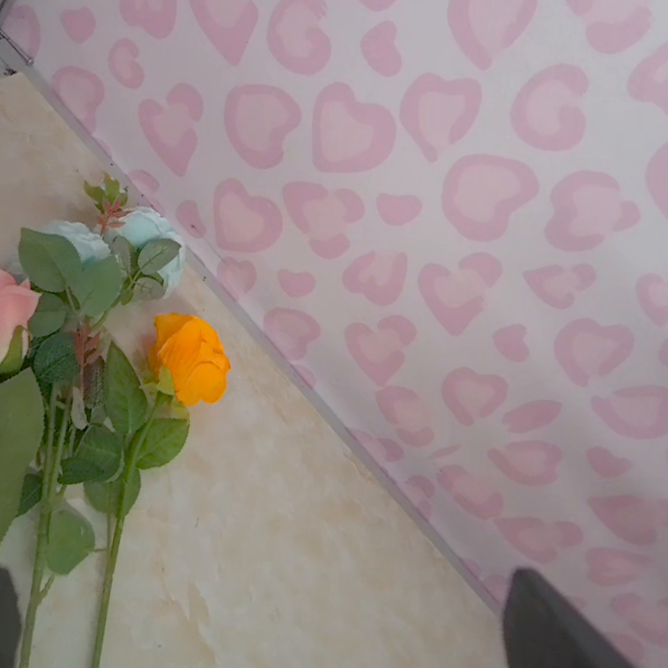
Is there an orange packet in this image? No.
